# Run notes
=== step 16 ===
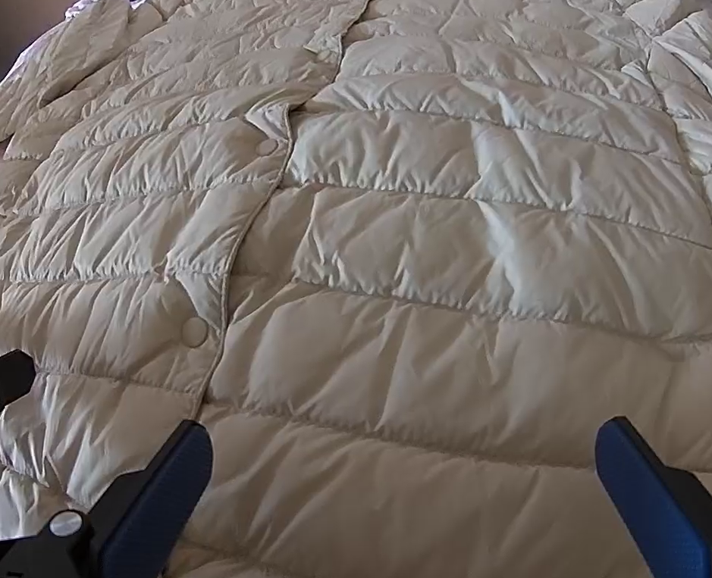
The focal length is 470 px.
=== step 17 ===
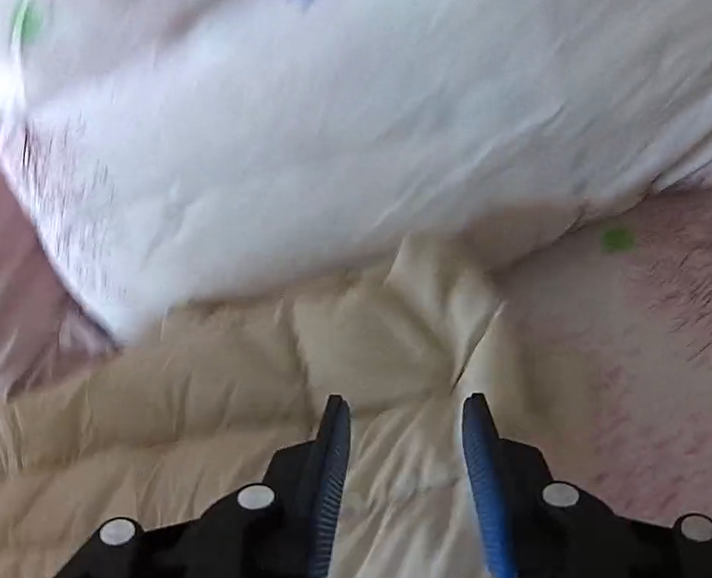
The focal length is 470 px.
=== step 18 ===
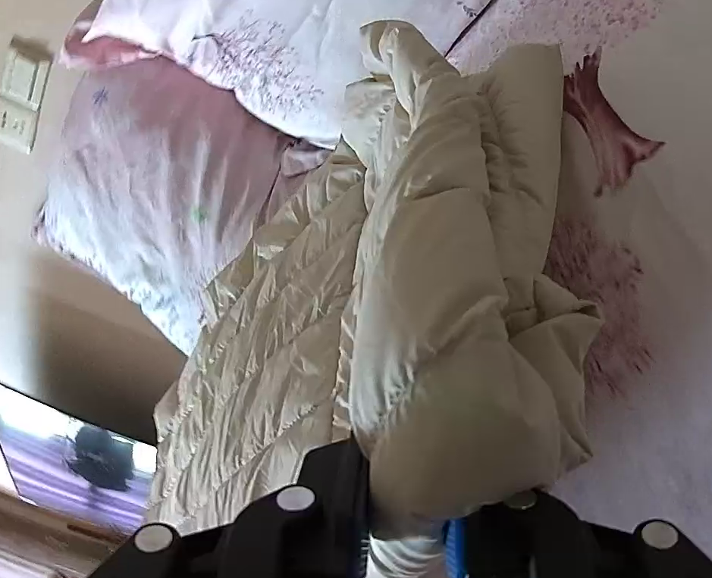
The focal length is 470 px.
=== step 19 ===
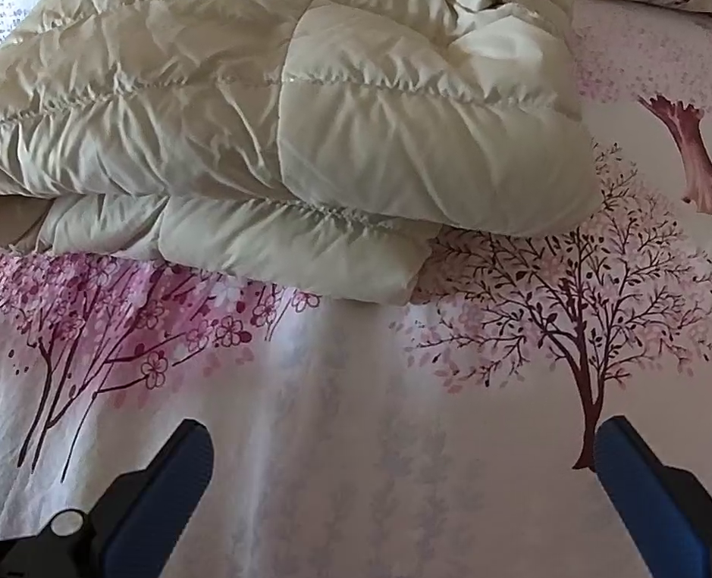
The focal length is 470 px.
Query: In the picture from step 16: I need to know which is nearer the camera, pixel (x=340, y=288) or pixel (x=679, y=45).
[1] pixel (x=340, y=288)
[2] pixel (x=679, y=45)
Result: [1] pixel (x=340, y=288)
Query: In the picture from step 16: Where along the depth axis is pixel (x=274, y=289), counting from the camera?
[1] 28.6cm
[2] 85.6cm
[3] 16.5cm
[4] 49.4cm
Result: [3] 16.5cm
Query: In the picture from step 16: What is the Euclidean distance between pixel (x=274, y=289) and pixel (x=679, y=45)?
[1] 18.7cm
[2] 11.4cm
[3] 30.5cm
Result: [3] 30.5cm
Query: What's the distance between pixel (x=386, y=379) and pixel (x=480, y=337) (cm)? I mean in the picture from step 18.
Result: 2.1cm.
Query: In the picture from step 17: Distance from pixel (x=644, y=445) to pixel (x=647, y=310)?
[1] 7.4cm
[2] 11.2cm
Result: [1] 7.4cm
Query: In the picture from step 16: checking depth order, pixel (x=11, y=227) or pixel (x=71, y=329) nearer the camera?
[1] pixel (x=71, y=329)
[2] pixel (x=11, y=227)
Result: [1] pixel (x=71, y=329)
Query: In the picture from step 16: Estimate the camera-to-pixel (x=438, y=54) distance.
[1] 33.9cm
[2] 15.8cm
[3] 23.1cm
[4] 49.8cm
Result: [3] 23.1cm
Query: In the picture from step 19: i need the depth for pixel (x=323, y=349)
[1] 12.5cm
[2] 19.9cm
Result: [1] 12.5cm
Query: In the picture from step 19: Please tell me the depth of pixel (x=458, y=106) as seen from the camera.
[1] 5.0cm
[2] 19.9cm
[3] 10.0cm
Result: [3] 10.0cm
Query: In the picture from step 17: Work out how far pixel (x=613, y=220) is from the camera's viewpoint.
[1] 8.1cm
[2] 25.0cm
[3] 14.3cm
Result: [2] 25.0cm
